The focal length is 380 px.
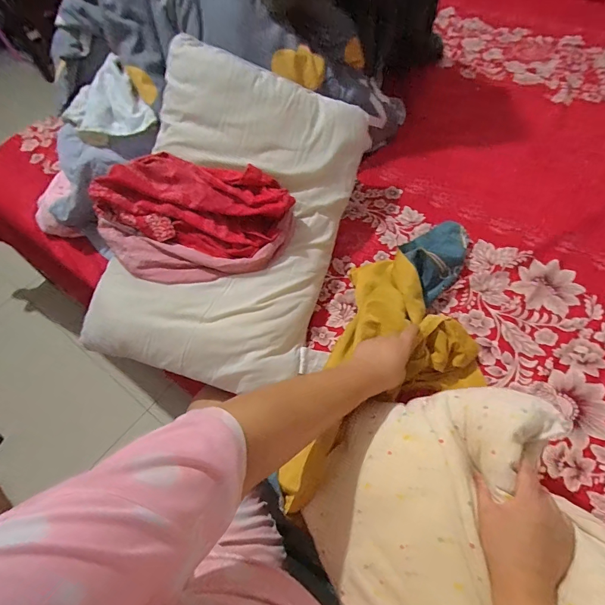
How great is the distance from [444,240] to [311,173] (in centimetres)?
32.4

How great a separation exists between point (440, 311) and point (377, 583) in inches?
18.83

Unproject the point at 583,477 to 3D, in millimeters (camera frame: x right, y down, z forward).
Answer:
(413, 256, 551)

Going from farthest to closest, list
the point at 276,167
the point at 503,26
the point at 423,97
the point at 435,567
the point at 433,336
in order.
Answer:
1. the point at 503,26
2. the point at 423,97
3. the point at 276,167
4. the point at 433,336
5. the point at 435,567

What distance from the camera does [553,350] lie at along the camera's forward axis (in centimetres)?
66.4

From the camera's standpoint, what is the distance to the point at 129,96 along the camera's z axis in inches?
32.39

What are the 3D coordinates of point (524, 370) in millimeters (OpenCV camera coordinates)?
(385, 117, 651)

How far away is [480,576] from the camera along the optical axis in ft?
1.256

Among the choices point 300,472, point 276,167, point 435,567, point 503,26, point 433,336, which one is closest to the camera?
point 435,567

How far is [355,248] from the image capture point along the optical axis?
0.827 metres

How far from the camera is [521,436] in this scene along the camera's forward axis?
42.9 centimetres

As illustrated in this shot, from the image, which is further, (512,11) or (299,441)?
(512,11)

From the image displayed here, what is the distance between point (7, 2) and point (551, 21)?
217.0 centimetres

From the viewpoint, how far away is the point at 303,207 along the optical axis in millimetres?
731

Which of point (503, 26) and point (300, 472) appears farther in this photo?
point (503, 26)

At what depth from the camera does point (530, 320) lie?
0.702 meters

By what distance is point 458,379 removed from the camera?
2.110 ft

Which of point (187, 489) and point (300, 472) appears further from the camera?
point (300, 472)

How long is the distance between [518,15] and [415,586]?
1704mm

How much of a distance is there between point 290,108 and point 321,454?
61.6 cm

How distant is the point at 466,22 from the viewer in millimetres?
1295

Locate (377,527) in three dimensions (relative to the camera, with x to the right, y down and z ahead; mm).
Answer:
(84, 253, 423)

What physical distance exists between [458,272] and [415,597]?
1.840 feet
